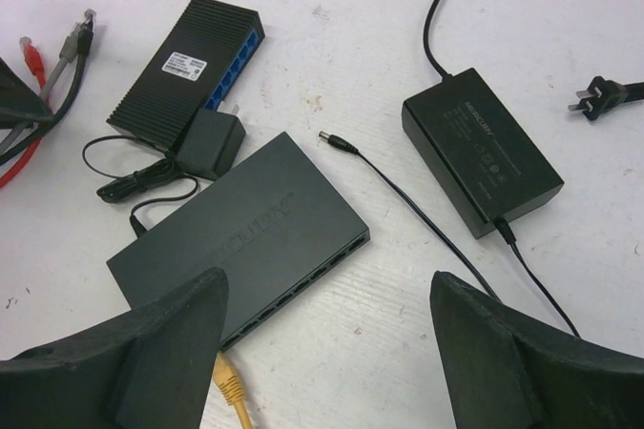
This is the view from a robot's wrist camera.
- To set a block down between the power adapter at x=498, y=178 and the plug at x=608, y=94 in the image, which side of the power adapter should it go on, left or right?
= right
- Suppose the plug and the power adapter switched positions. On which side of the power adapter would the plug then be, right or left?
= left
